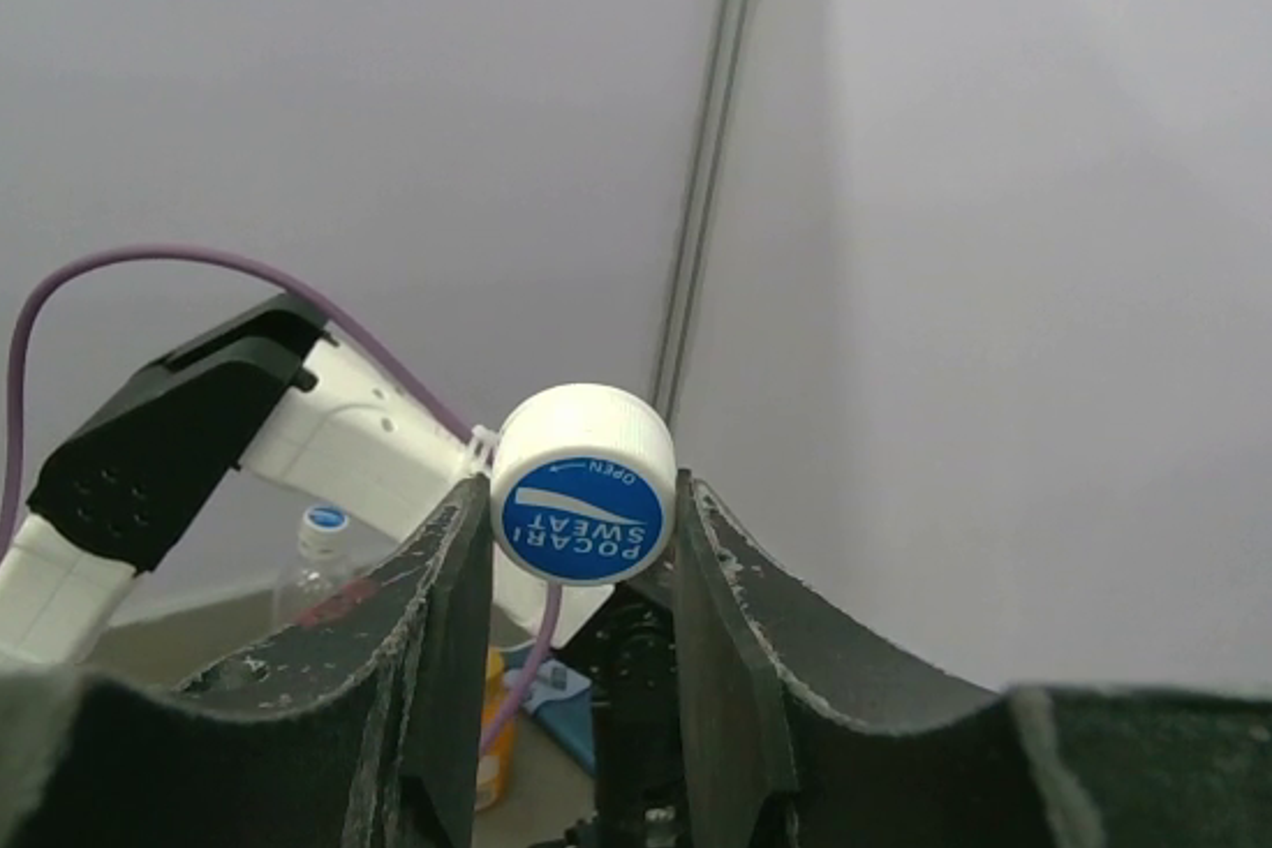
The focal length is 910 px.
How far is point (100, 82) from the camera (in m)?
0.68
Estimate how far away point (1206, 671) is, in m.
0.65
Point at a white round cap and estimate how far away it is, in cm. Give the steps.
Pixel: (588, 465)
Edges: (583, 384), (583, 585)
Size in pixels = 585 − 384 = 201 px
Actual size ≈ 3.1 cm
Depth = focal length × actual size ÷ size in pixels = 910 × 3.1 ÷ 201 = 14.0 cm
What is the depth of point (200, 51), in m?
0.70
